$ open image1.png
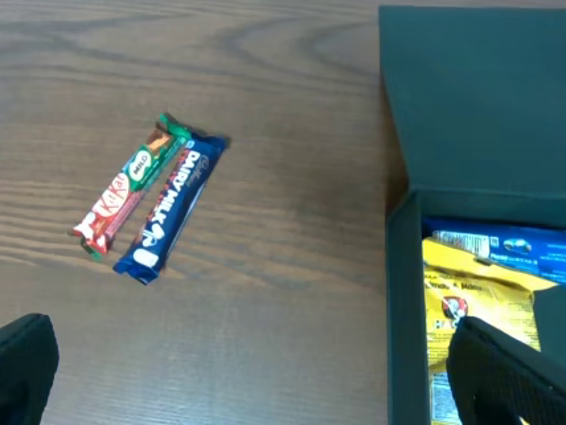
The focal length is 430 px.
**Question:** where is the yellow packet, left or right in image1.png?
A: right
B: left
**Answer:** A

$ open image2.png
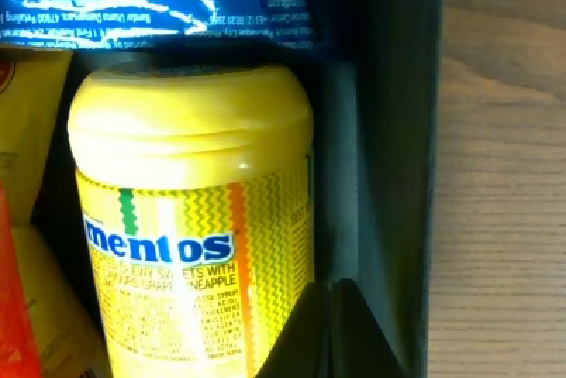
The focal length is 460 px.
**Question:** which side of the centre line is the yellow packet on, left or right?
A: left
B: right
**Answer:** A

